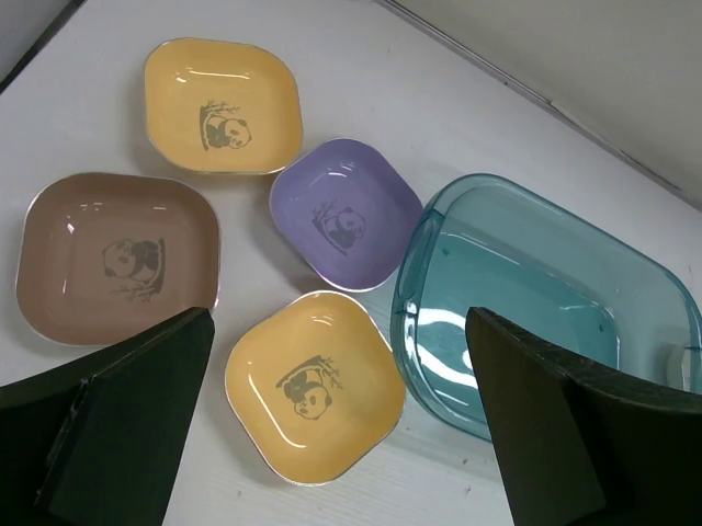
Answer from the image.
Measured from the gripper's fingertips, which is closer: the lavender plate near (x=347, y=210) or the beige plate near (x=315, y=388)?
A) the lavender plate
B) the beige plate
B
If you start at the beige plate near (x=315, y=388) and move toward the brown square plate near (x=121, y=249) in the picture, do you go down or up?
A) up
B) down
A
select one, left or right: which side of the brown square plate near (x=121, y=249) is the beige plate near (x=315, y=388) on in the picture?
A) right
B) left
A
